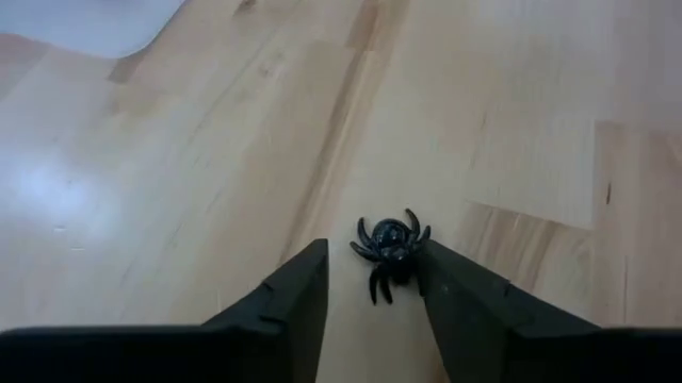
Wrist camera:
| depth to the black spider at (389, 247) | 11.7 centimetres |
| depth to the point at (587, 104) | 13.8 centimetres |
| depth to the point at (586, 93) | 14.0 centimetres |
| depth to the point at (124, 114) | 15.5 centimetres |
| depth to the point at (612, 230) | 11.6 centimetres |
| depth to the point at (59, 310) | 11.9 centimetres |
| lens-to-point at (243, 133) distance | 14.5 centimetres |
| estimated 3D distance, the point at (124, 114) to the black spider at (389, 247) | 13.3 centimetres |
